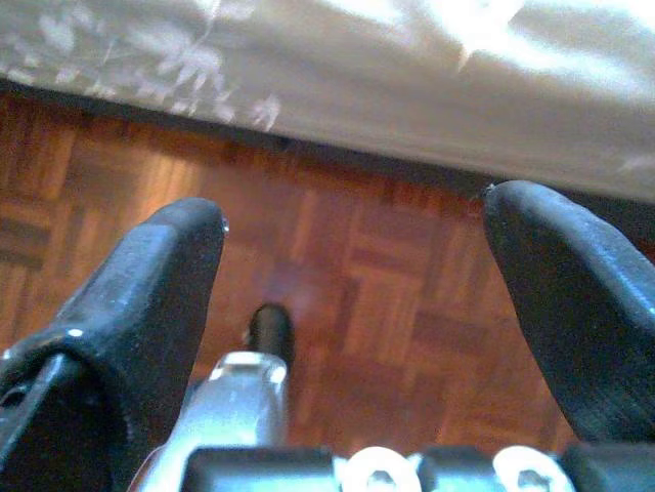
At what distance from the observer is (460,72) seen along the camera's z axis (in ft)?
0.988

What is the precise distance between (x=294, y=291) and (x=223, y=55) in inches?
16.79

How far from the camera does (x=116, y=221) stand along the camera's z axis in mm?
729

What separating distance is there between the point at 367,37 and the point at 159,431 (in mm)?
300

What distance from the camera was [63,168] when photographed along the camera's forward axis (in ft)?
2.397

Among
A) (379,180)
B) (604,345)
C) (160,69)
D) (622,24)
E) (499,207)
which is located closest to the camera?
(604,345)

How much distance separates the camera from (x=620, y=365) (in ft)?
0.201

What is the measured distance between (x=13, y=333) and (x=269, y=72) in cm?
72.6

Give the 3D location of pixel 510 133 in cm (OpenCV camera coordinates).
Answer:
(16.1, -9.9, 36.1)

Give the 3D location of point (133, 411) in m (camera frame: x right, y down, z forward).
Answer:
(-0.029, 0.025, 0.061)

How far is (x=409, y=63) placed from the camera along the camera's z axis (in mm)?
306

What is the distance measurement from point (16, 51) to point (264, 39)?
1.082 ft

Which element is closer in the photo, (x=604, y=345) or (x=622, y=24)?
(x=604, y=345)

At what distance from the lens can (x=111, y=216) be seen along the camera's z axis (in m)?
0.729

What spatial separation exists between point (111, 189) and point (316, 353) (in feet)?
1.532

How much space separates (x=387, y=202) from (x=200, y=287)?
0.632m

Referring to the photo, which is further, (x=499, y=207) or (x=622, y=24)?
(x=622, y=24)

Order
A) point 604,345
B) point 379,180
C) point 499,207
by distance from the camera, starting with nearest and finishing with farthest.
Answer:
point 604,345
point 499,207
point 379,180

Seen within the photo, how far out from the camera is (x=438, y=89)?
1.061 ft

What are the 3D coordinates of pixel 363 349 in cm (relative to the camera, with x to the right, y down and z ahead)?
(6.2, 17.9, 71.3)

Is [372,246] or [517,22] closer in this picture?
[517,22]

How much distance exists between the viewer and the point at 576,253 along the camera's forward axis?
0.069 m

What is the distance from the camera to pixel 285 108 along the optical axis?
447 millimetres
